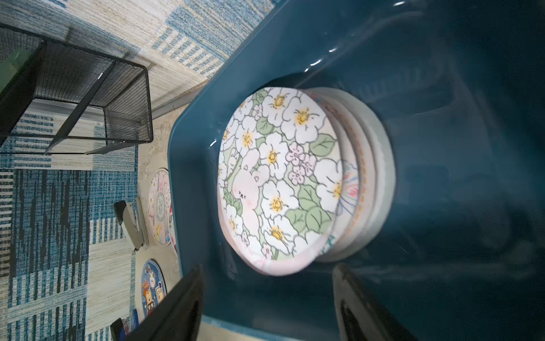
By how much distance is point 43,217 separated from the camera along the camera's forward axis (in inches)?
20.46

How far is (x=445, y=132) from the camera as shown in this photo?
14.8cm

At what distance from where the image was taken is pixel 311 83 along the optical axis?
21.8cm

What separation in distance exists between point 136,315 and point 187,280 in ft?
2.42

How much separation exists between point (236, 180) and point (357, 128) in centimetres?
15.6

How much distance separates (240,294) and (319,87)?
25.0 centimetres

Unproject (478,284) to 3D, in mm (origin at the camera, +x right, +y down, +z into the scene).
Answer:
(141, 72, 129)

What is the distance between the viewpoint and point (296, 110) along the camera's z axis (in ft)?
0.63

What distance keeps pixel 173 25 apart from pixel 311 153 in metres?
0.25

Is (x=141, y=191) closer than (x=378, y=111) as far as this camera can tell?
No

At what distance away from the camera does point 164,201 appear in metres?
0.47

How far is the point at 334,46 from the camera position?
0.20m

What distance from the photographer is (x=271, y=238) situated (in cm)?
20.9

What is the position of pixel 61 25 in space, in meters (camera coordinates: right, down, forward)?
(-0.288, -0.186, 0.264)

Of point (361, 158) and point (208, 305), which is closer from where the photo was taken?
point (361, 158)

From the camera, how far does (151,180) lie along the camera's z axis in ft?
1.77

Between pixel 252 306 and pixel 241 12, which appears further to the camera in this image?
pixel 241 12
